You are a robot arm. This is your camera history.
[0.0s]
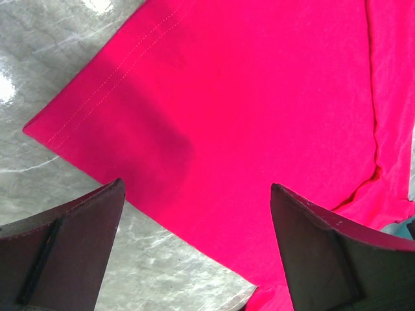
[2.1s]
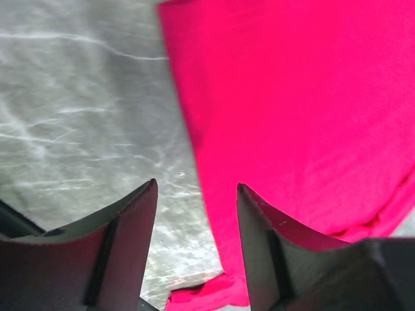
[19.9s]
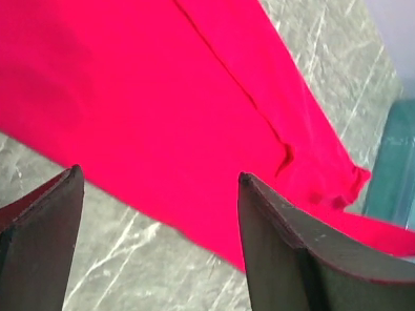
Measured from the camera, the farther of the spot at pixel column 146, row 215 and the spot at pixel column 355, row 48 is the spot at pixel column 355, row 48.
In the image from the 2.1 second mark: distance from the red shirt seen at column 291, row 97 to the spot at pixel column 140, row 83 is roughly 117 mm
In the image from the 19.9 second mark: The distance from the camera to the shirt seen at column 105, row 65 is 305 mm.
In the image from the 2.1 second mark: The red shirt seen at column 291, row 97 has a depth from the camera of 201 mm.
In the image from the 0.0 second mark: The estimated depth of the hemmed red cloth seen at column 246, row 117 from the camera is 245 mm.
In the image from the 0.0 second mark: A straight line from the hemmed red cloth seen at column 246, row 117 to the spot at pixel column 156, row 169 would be 99 mm long.
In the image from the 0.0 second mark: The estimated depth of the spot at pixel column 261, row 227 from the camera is 342 mm.
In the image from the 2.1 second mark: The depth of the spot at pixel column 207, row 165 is 228 mm.
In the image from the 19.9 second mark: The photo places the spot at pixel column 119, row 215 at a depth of 344 mm.
